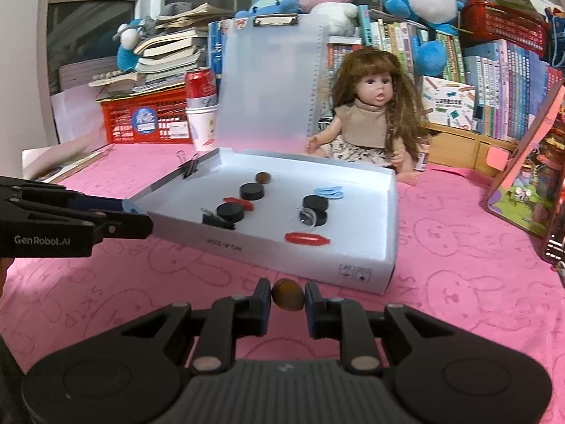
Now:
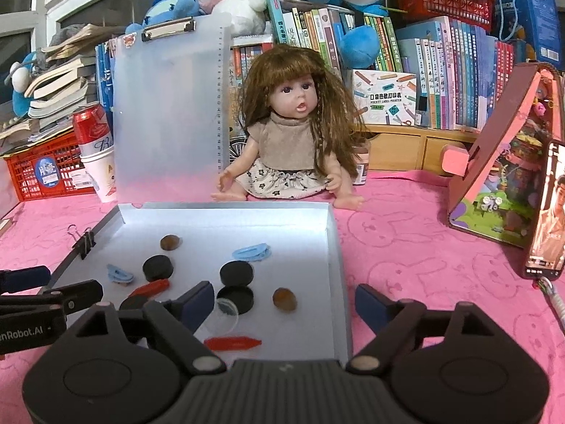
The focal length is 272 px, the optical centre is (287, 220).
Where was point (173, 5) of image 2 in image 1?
[278, 1]
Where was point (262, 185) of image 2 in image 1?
[340, 156]
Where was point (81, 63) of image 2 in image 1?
[195, 34]
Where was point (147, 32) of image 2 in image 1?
[257, 20]
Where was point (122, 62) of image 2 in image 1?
[233, 39]
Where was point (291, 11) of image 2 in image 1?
[377, 21]
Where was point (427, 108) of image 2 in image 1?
[482, 117]
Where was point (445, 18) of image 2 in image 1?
[504, 41]
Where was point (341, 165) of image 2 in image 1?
[406, 148]
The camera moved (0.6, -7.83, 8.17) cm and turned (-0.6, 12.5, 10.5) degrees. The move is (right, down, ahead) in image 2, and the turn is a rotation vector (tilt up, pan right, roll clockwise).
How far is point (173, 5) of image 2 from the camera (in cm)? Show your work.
Match in image 1: (278, 1)
Lens distortion: too large to triangulate
Estimated depth ≈ 36.5 cm
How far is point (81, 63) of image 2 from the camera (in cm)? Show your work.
Match in image 1: (195, 34)
Lens distortion: too large to triangulate
Estimated depth ≈ 32.8 cm
